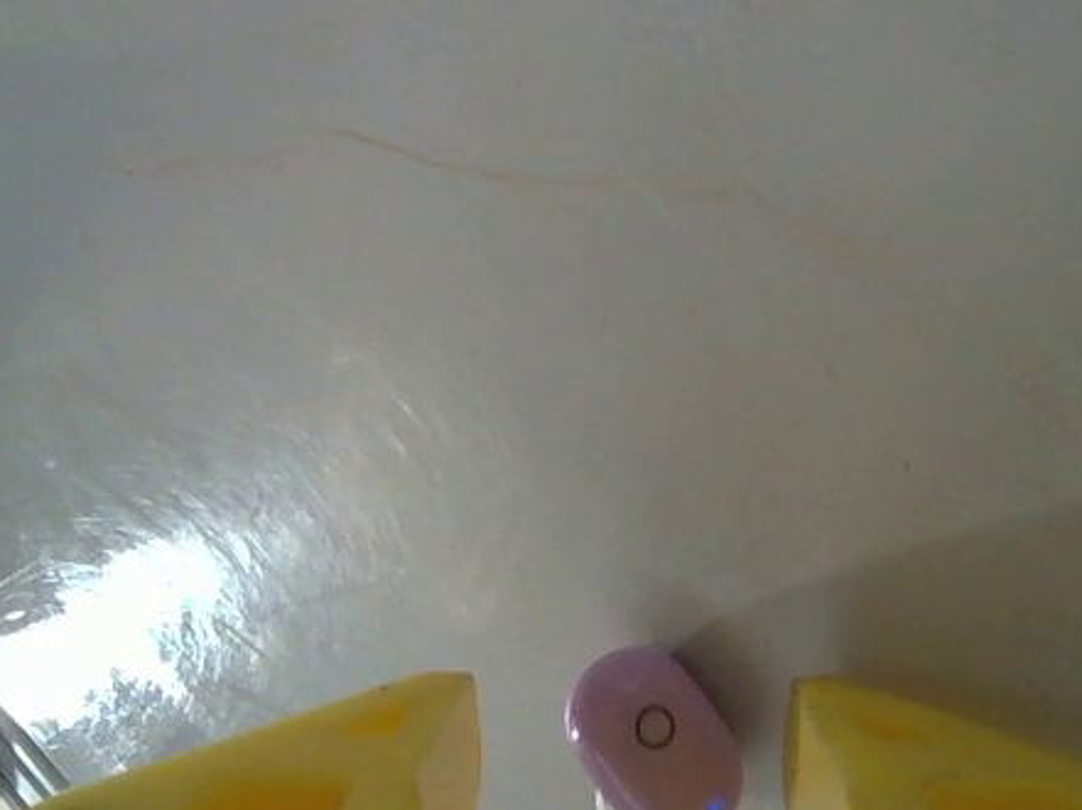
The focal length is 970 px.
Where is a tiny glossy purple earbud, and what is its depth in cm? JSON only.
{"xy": [653, 742], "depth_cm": 9.9}
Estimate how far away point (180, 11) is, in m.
0.114
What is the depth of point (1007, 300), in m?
0.071
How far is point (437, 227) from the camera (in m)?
0.103
